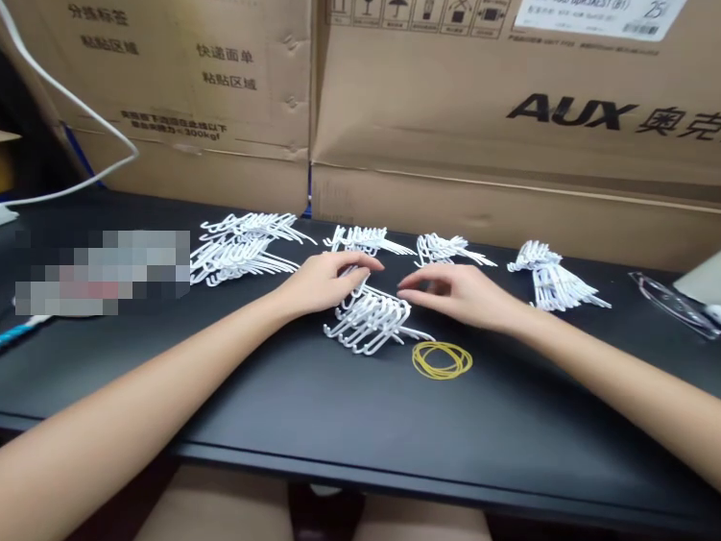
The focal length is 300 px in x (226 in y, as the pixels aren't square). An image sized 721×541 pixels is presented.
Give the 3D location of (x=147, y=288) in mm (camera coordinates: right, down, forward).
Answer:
(-248, 26, 366)

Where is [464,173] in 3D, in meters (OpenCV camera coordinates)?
(0.149, -0.184, 0.411)

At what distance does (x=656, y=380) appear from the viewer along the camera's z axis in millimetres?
221

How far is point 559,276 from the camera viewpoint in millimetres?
365

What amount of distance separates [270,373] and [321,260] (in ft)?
0.452

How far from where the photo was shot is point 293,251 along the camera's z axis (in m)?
0.423

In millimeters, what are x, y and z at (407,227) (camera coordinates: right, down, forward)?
(80, -97, 499)

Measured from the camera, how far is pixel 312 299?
0.275 m

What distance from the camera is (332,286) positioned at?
28.8 cm

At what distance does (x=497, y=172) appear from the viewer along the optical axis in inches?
15.95

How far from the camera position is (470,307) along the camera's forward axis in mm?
278

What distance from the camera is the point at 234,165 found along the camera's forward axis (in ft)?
1.470

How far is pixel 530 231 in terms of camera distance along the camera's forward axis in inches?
18.76

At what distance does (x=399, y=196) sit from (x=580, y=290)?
29.3 cm
